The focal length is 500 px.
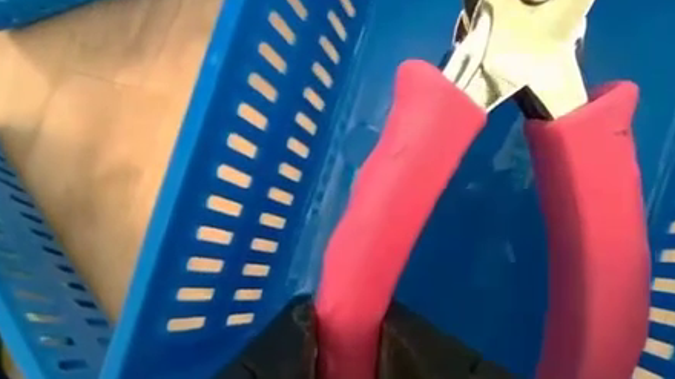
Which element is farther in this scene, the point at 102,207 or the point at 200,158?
the point at 102,207

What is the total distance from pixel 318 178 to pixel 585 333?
3.22 inches

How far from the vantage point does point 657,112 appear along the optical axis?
0.134 meters

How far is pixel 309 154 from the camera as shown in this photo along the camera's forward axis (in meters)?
0.144

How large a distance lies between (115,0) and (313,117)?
0.319 ft

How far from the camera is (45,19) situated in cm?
18.3

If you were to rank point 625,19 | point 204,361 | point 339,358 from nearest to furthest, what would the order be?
point 339,358 < point 204,361 < point 625,19

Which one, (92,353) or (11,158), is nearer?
(92,353)

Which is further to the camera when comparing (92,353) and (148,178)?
(148,178)

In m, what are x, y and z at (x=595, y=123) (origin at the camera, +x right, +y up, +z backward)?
(0.045, 0.011, -0.093)

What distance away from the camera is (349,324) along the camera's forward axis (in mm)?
90

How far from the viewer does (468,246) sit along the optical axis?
0.461 ft

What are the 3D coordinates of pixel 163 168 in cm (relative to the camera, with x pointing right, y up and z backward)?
(-5.8, 0.7, -16.3)

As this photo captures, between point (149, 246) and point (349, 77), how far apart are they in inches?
3.39

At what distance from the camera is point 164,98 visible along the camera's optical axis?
0.553 ft

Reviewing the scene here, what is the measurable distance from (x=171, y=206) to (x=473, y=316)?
0.086 m

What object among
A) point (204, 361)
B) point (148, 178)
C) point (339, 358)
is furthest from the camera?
point (148, 178)

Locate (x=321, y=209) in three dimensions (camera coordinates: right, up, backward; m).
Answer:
(-0.005, -0.006, -0.148)

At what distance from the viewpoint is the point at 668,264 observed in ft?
0.394

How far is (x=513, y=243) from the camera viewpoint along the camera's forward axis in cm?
13.9

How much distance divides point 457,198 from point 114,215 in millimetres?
111

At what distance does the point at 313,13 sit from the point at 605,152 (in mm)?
75

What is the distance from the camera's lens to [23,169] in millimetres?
173
